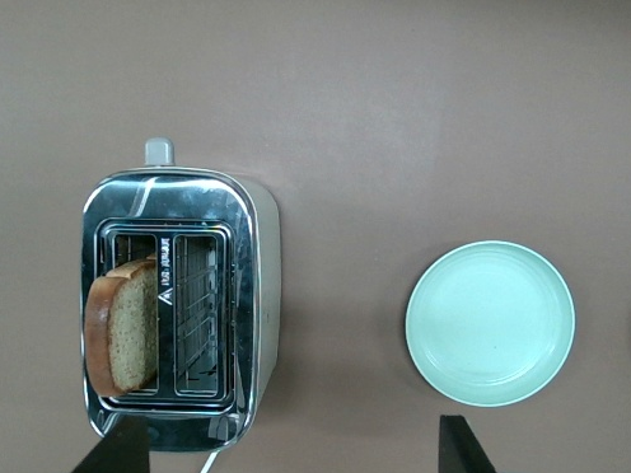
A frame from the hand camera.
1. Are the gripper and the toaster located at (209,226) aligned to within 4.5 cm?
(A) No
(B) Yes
A
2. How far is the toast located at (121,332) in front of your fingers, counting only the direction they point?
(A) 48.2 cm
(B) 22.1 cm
B
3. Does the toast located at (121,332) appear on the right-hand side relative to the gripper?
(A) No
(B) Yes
A
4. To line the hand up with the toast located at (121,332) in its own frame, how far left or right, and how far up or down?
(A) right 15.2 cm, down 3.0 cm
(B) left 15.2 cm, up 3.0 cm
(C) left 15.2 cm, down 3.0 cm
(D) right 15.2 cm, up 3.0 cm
C
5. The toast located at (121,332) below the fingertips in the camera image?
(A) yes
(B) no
B
